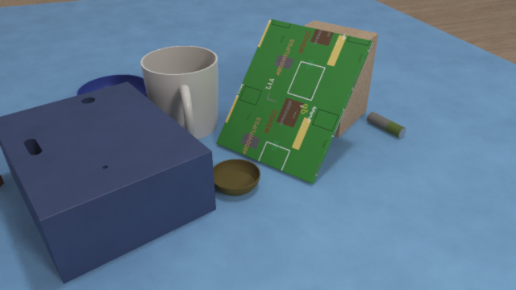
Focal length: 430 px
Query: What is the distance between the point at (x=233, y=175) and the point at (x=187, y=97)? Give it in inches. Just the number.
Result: 4
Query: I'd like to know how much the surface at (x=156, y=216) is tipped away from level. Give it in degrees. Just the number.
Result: 90
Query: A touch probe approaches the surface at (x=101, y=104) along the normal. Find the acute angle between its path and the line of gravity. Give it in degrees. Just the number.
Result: 0
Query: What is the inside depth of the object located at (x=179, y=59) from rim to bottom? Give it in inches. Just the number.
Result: 3
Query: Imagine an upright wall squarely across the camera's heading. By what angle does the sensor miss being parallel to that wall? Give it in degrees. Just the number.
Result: 33
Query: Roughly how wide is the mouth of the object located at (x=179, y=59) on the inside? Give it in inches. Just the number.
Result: 3
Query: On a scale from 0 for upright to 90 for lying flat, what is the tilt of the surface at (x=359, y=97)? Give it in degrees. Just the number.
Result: 0
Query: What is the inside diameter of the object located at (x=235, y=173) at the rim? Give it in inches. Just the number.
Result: 2
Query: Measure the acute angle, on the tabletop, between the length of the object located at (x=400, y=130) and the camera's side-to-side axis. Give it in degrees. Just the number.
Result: 53
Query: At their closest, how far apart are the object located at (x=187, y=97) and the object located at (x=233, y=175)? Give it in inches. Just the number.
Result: 2
